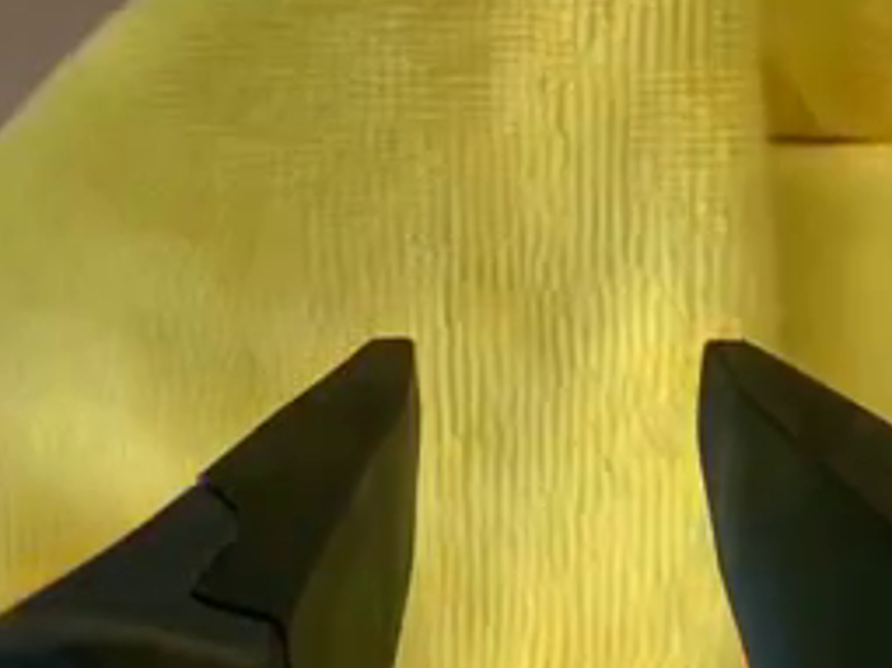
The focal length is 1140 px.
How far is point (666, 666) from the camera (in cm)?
15.5
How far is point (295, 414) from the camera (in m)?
0.09
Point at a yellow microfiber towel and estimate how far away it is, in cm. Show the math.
Position in the image: (645, 57)
Opposite edges: (131, 5), (734, 634)
Apparent size = sqrt((734 - 131)^2 + (634 - 5)^2) = 871 px
Real size ≈ 11.6 cm
Depth = focal length * real size / apparent size = 1140 * 11.6 / 871 = 15.2 cm
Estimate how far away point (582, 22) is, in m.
0.14
